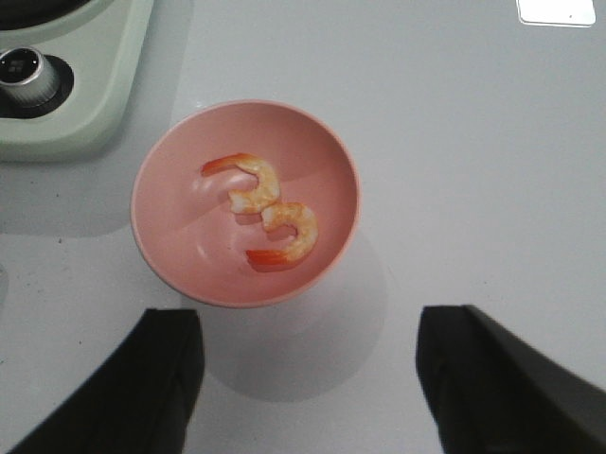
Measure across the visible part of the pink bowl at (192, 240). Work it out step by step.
Physical size ≈ 13.2 cm
Opposite edges: (132, 203), (359, 203)
Size in the image = 359 - 132 = 227 px
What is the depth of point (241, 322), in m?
0.30
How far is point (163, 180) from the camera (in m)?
0.29
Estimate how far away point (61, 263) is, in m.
0.32
